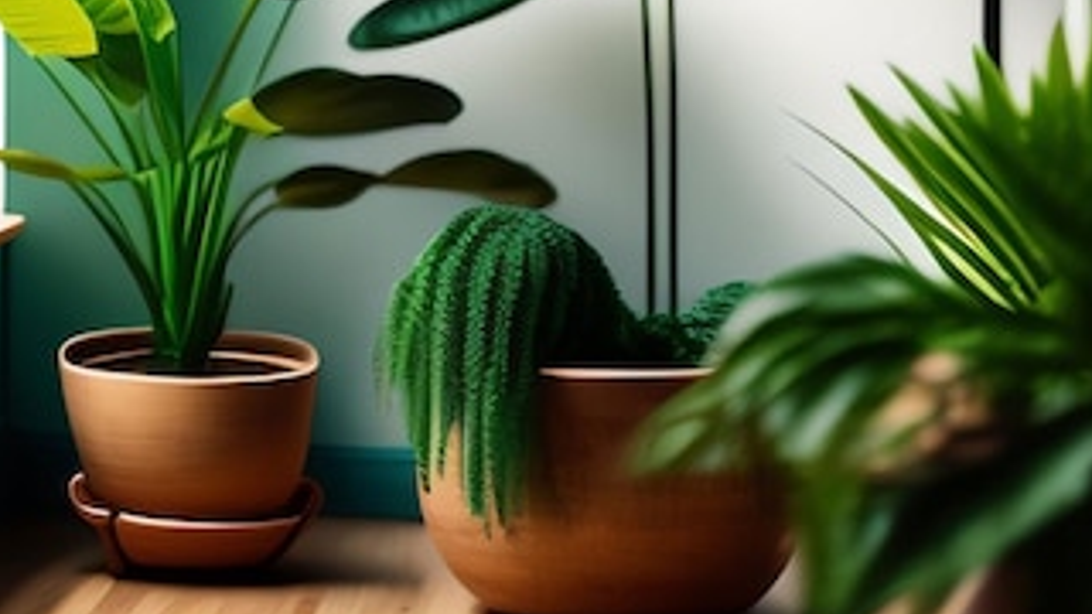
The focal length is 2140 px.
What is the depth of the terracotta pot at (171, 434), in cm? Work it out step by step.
Edges: (64, 410), (315, 410)
Physical size ~ 34.6 cm
Size in pixels = 315 - 64 = 251 px
Distance = focal length * physical size / size in pixels = 2140 * 34.6 / 251 = 295.0 cm
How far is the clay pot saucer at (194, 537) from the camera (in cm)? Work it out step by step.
Edges: (66, 493), (322, 503)
Physical size ~ 35.8 cm
Size in pixels = sqrt((322 - 66)**2 + (503 - 493)**2) = 256 px
Distance = focal length * physical size / size in pixels = 2140 * 35.8 / 256 = 299.3 cm
